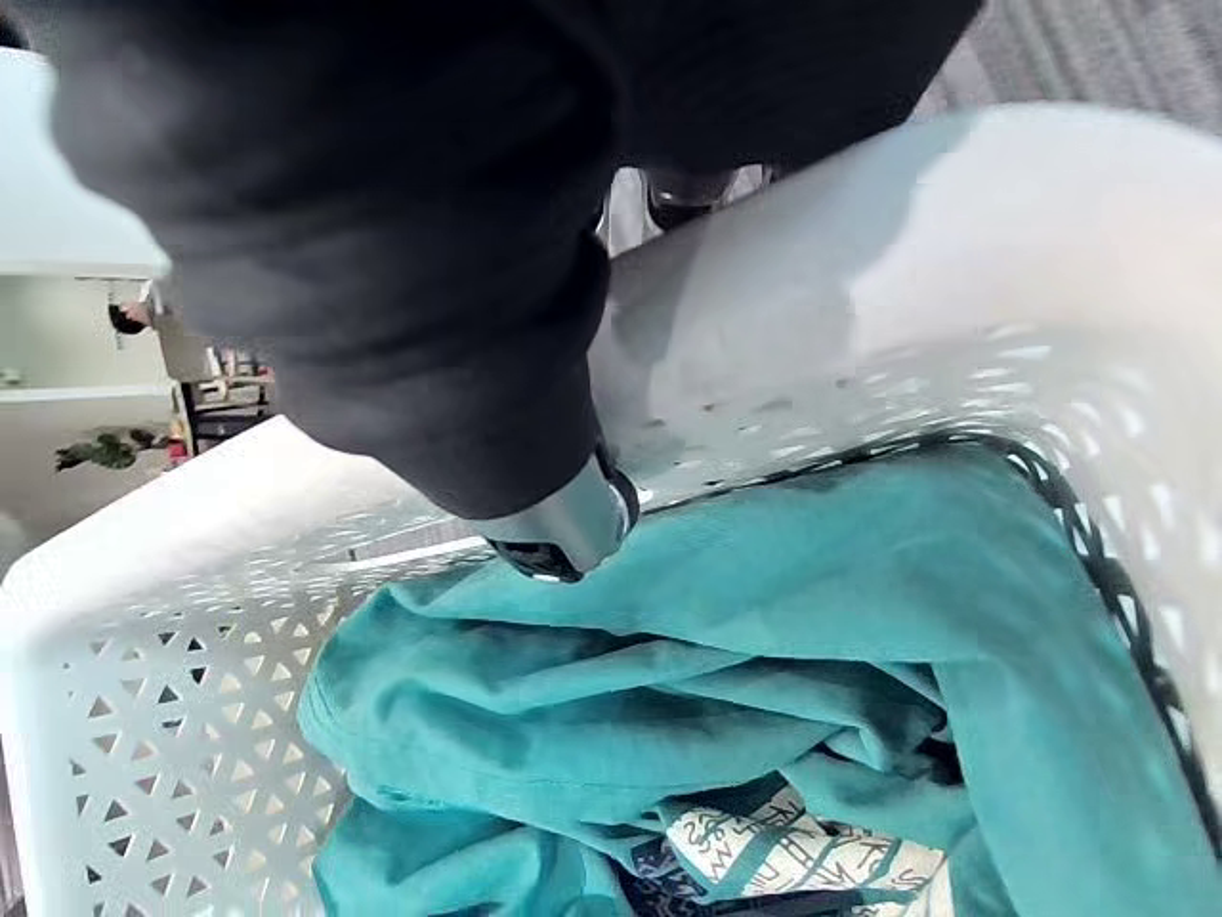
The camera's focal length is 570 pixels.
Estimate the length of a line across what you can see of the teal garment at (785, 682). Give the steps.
True span ≈ 22.5 cm
Opposite edges: (310, 682), (1138, 682)
Span in the image = 1138 - 310 = 828 px
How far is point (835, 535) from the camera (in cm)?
11.9
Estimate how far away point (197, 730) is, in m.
0.209
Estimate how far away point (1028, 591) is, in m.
0.104
